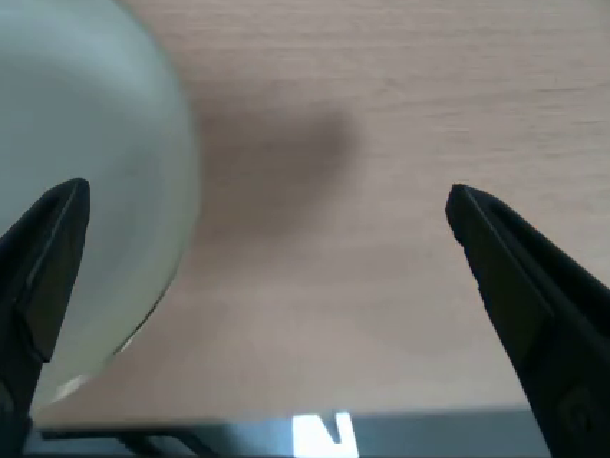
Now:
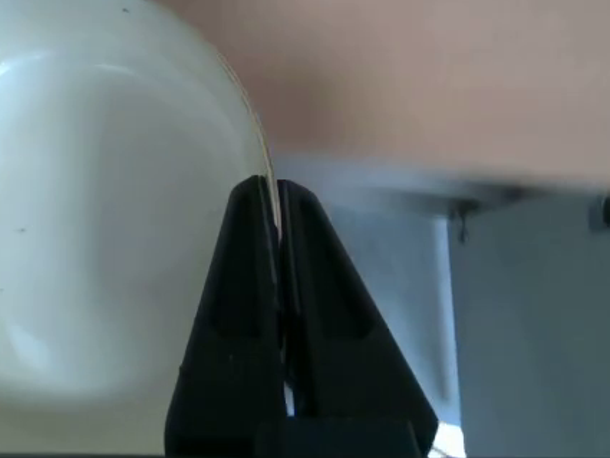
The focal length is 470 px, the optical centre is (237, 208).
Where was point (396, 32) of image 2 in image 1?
[286, 230]
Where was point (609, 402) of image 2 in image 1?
out of view
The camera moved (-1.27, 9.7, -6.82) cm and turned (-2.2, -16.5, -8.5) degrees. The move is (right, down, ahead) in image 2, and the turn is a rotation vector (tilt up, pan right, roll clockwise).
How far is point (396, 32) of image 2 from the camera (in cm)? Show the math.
Match in image 1: (286, 230)
Lens distortion: small
Without the rotation = (286, 230) rotated by (2.2, 16.5, 8.5) degrees = (428, 231)
Parallax in y = 231 - 32 = 199 px
Pixels from centre = 231 - 208 = 23 px
Depth = (focal length * move down - pixels from centre * move ahead) / parallax = (470 * 9.7 - 23 * (-6.82)) / 199 = (4559 - (-156.86)) / 199 = 4715.86 / 199 = 23.7 cm
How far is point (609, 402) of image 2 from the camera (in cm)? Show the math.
Match in image 1: out of view, so can't triangulate
Depth ≈ 36.2 cm
